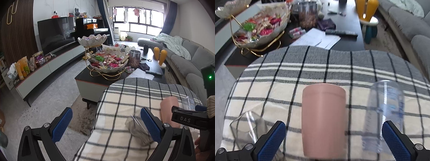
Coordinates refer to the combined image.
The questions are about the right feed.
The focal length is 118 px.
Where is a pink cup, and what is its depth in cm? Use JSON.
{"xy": [323, 121], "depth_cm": 15.7}
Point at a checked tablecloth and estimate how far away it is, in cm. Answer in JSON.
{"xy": [350, 71], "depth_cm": 28.5}
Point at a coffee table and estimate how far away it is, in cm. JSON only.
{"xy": [347, 22], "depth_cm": 63.8}
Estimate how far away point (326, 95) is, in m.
0.170
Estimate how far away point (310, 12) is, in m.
0.512
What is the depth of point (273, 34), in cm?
37.8
